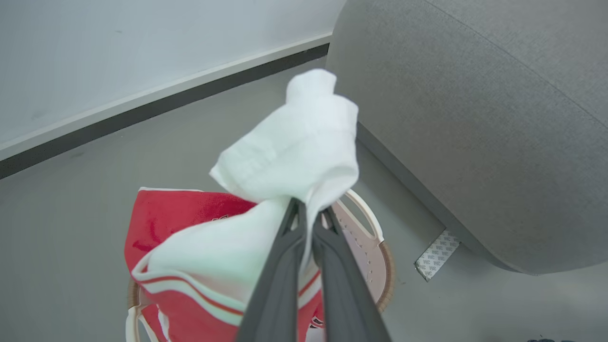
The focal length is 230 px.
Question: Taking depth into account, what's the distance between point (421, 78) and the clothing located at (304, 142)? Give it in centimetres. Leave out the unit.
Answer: 32.0

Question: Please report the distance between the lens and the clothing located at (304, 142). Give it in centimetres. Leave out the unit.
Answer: 10.3

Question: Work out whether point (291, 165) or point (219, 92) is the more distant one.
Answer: point (219, 92)

